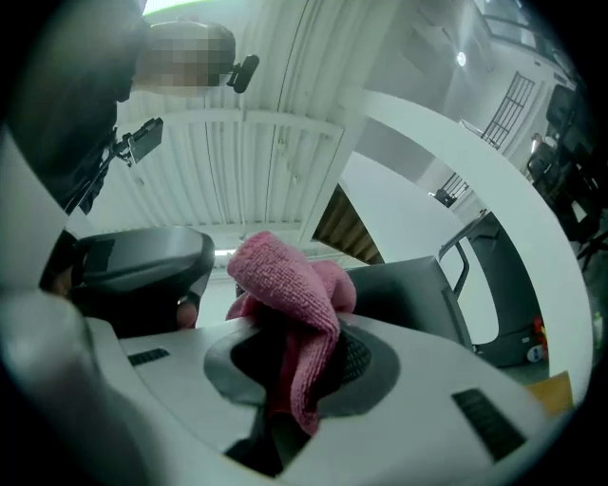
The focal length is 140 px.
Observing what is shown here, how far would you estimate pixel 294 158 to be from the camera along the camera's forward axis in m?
1.794

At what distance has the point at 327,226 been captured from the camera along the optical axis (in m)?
2.805

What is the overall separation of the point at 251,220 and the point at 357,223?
199.1cm

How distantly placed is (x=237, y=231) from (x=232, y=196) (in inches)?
25.19

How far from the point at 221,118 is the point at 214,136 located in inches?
12.96

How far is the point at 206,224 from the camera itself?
2.341 m

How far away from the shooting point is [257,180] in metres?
1.944

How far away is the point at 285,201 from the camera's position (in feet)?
7.840

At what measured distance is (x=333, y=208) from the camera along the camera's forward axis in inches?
97.34

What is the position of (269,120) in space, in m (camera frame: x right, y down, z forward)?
(-0.323, -1.212, 1.188)

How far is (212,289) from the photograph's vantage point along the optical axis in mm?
3127

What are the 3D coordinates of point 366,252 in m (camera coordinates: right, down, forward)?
(1.413, 0.267, 2.966)

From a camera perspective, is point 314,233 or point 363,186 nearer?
point 363,186

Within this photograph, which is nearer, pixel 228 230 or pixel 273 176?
pixel 273 176

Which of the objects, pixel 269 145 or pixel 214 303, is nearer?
pixel 269 145

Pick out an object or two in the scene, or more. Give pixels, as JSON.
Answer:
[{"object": "cloth", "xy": [286, 278]}]

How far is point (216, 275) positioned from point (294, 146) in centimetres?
324.4

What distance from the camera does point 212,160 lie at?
1.520 m
